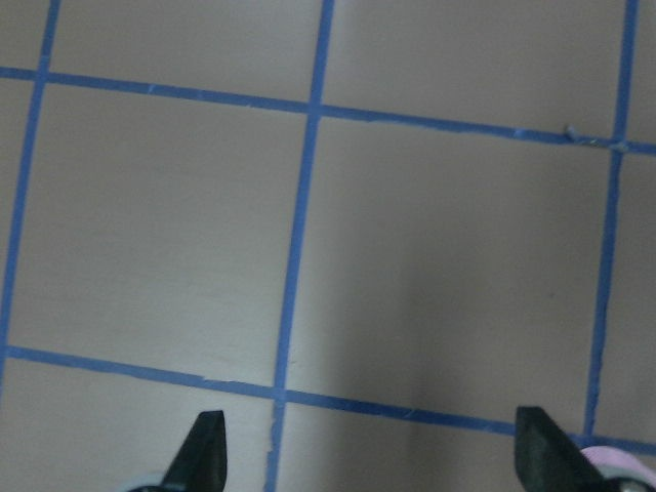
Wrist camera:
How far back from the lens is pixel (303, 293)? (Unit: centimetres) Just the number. 39.0
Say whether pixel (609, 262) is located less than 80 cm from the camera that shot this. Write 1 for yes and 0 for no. 1
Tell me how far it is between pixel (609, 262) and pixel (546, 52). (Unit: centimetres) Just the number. 17.8
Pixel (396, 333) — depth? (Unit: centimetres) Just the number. 38.3
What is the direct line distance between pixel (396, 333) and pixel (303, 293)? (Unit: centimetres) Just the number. 8.1
